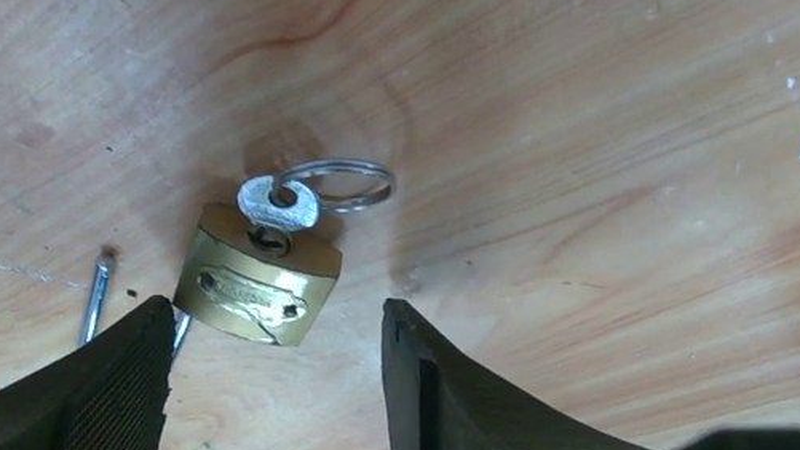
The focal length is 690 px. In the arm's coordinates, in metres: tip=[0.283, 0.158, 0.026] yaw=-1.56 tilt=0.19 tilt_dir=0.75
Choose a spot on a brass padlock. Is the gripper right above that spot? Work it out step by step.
Brass padlock: at (259, 270)
Going straight down, the gripper lands at: (279, 315)
Gap right in the image ≈ -0.002 m
Gap up in the image ≈ 0.018 m
Image right, in the arm's axes = (cos(yaw), sin(yaw)) = (cos(-1.56), sin(-1.56)) = (0.011, -1.000)
Image up, in the arm's axes = (-sin(yaw), cos(yaw)) = (1.000, 0.011)
Move = gap right × image right + gap up × image up = -0.002 × (0.011, -1.000) + 0.018 × (1.000, 0.011) = (0.018, 0.002) m
New position = tip + move = (0.283, 0.158) + (0.018, 0.002) = (0.301, 0.160) m
Length of the move = √(0.018² + 0.002²) = 0.018 m
Lined up (within 0.02 m)? 0.018 < 0.02, so yes
